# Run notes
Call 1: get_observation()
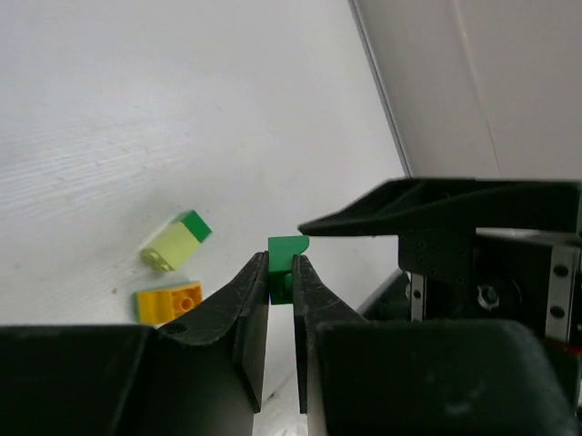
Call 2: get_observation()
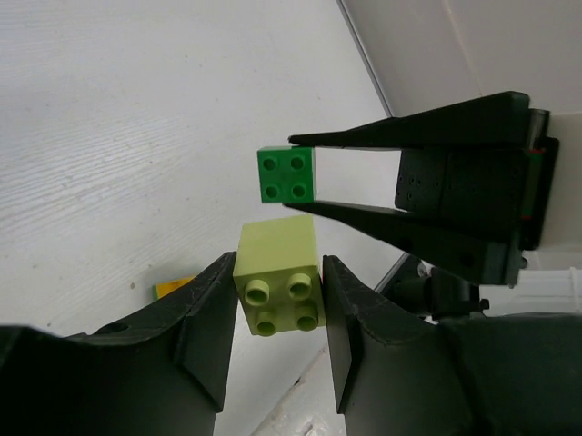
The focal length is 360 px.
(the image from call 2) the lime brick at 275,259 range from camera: 13.4 centimeters
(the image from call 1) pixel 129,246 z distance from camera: 34.8 centimeters
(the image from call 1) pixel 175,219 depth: 38.2 centimeters
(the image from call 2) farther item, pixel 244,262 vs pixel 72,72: Pixel 72,72
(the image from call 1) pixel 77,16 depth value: 33.9 centimeters
